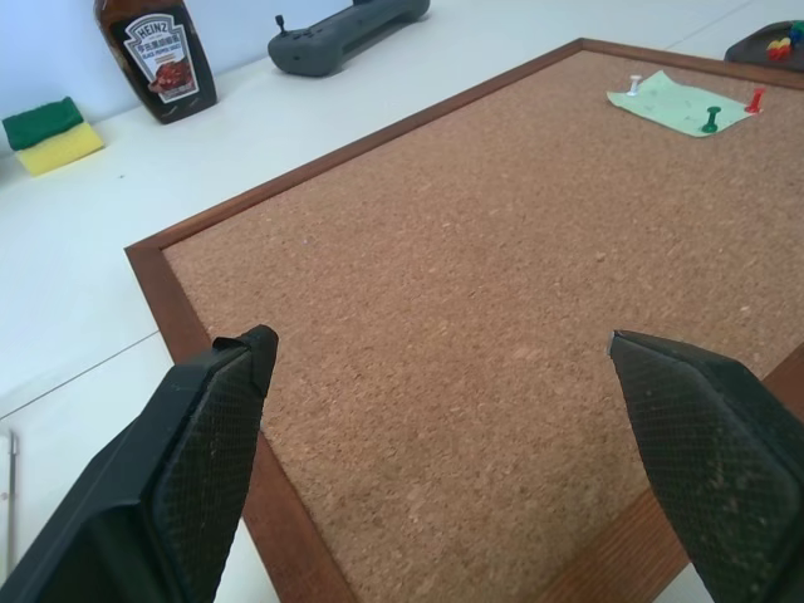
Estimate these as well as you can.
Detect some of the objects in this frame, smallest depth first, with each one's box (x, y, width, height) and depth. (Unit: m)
cork board: [165, 52, 639, 550]; 0.170 m
white plastic object: [0, 428, 16, 156]; 0.215 m
green paper note: [607, 70, 145, 67]; 0.296 m
yellow green sponge: [3, 97, 100, 79]; 0.471 m
barbecue sauce bottle: [94, 0, 123, 123]; 0.488 m
black game controller: [268, 0, 162, 77]; 0.523 m

